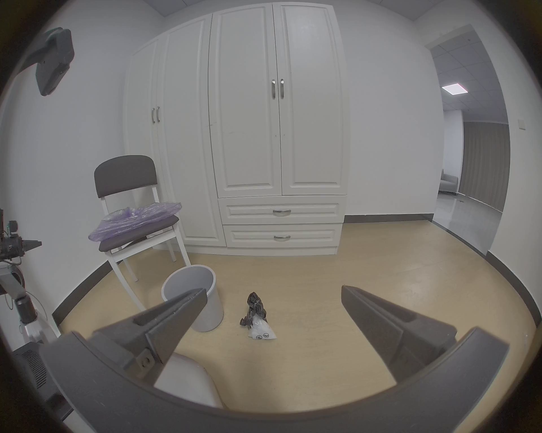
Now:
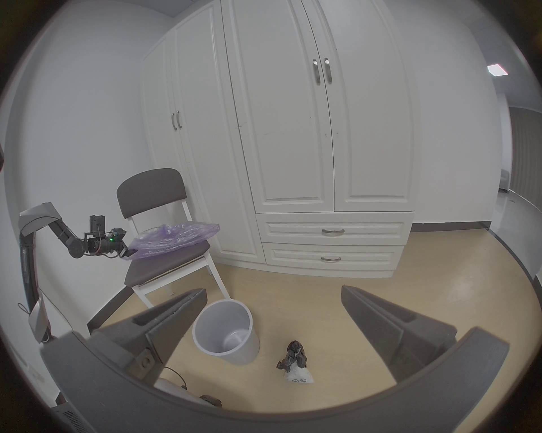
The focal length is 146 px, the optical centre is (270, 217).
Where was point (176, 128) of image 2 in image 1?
[154, 121]
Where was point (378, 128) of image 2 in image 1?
[315, 132]
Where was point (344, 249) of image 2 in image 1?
[292, 228]
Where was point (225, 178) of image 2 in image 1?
[193, 167]
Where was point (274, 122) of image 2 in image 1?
[238, 124]
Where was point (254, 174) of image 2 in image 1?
[219, 164]
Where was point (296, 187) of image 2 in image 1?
[252, 175]
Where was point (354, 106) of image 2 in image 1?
[298, 116]
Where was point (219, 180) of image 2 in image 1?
[188, 169]
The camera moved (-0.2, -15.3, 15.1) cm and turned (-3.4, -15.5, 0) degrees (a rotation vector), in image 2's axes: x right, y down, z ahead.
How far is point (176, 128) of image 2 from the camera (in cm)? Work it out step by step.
Same point in image 1: (154, 121)
Lens distortion: too large to triangulate
Depth ≈ 69.2 cm
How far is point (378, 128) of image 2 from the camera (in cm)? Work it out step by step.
Same point in image 1: (315, 132)
Lens distortion: too large to triangulate
Depth ≈ 43.8 cm
